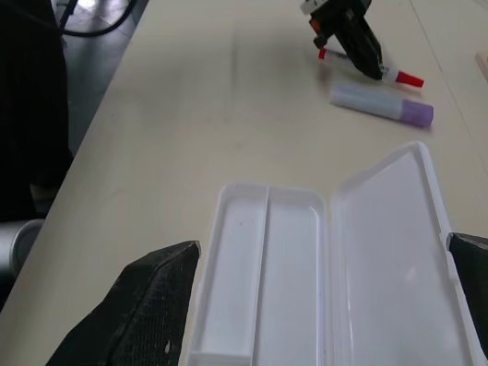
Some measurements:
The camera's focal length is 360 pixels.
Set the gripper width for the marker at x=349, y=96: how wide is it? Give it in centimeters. Close to 2.7 centimeters.
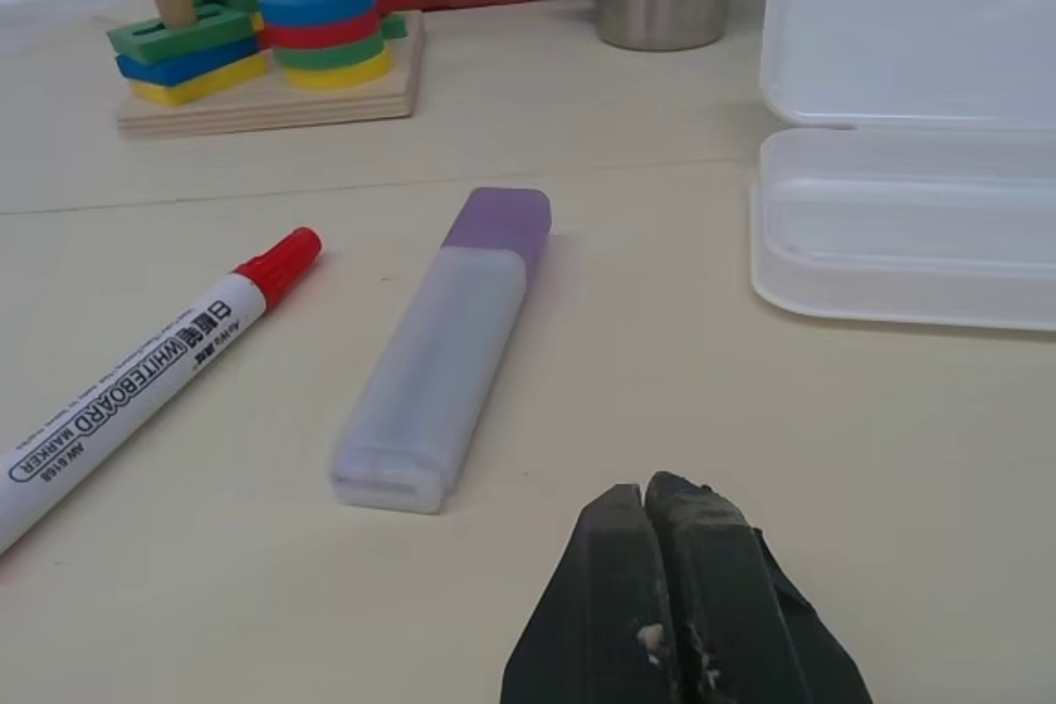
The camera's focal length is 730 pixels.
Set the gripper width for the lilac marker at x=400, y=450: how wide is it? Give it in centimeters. Close to 2.7 centimeters.
